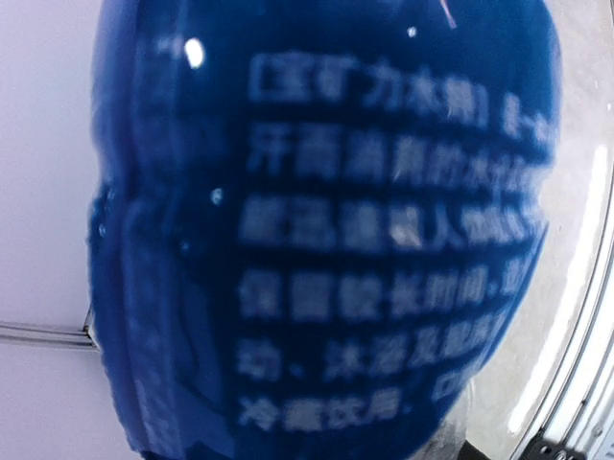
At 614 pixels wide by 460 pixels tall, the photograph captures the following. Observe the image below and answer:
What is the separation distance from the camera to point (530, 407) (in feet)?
0.821

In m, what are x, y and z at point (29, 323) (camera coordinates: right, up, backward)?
(-0.552, -0.184, -0.494)

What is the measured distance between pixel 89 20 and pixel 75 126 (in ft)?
0.620

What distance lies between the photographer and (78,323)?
0.598 m

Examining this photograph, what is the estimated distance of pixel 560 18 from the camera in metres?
0.323

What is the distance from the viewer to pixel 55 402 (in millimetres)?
386

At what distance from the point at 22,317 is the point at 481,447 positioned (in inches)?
30.04

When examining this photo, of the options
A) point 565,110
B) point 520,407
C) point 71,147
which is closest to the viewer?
point 520,407

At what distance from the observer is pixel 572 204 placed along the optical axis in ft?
0.920

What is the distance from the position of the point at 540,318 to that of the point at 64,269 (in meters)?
0.756

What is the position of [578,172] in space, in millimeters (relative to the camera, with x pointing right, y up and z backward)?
(294, 64, -283)

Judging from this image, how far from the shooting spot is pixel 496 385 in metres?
0.273

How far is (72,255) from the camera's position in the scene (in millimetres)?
550

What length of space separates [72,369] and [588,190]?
32.82 inches

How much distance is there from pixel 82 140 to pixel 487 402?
2.311 feet

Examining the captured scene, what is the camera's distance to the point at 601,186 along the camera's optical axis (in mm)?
267

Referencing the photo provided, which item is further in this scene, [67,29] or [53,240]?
[53,240]

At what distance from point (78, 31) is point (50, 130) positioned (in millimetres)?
177

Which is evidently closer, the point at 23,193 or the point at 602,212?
the point at 602,212

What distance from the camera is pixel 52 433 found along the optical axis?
32.3 cm

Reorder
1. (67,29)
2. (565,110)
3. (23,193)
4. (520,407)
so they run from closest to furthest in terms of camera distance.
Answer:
(520,407)
(565,110)
(67,29)
(23,193)

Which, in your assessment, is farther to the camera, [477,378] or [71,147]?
[71,147]

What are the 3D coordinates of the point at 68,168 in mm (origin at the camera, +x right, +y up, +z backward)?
(-427, 111, -493)
